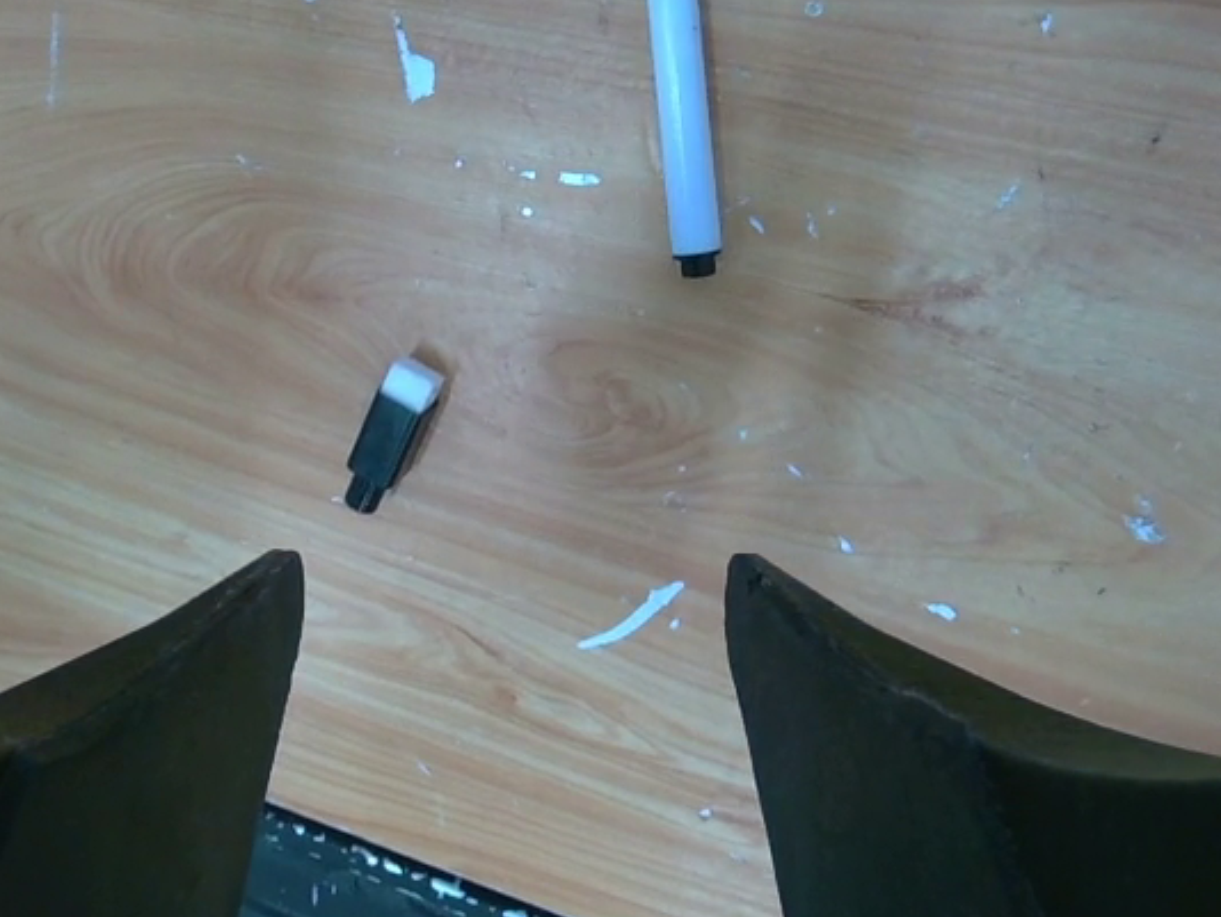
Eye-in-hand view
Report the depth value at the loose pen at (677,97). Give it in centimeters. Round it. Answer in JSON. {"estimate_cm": 17}
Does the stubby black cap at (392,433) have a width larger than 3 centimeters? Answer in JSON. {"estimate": false}
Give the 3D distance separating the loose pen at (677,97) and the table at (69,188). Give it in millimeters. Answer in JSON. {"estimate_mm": 155}
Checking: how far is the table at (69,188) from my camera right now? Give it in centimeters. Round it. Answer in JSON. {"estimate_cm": 22}
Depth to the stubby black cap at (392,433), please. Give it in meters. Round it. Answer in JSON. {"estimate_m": 0.21}
